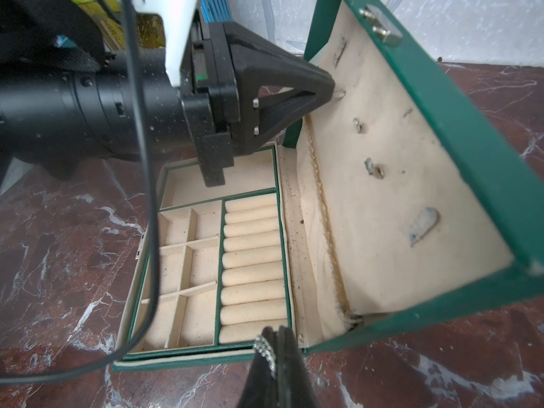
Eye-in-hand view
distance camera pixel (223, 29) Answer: 14 centimetres
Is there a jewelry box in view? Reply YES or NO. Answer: YES
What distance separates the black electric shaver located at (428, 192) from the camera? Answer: Can't see any black electric shaver
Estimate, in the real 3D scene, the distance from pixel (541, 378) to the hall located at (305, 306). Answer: Not in the image
